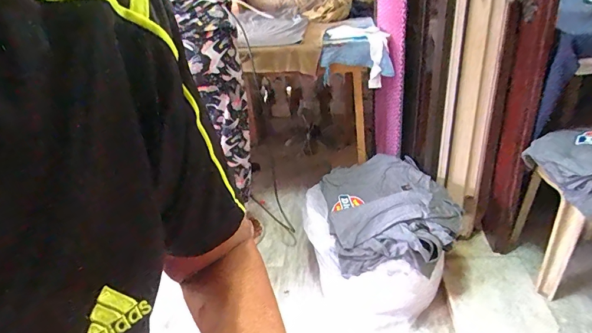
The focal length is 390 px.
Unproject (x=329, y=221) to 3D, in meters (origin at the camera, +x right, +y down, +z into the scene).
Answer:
(0.116, 0.187, 1.353)

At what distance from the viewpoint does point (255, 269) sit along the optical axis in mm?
343

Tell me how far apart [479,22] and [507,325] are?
3.146 ft

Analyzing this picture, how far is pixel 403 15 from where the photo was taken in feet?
4.46

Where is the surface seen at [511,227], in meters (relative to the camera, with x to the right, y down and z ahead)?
(0.826, 0.234, 1.509)

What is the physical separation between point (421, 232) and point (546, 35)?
633 millimetres

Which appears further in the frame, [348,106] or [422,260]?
[348,106]

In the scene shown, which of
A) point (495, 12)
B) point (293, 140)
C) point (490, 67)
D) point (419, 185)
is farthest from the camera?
point (293, 140)

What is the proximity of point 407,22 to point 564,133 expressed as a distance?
0.62 metres

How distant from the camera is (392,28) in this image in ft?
4.66

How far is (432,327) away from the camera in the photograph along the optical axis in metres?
1.30

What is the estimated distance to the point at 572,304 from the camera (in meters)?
1.34

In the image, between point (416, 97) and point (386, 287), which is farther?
point (416, 97)

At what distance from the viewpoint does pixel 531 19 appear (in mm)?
1071

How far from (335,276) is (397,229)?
0.34 metres

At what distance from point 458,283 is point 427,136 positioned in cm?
53.1

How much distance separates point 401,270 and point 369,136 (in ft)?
2.70

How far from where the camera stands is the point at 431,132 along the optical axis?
142.5cm

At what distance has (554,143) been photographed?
47.91 inches

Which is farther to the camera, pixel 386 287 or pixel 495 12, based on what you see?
pixel 386 287

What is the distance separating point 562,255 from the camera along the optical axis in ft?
4.14

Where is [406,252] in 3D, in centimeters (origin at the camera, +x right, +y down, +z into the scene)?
(32.6, 25.3, 116.2)

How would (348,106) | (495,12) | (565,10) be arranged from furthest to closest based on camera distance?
(348,106), (565,10), (495,12)
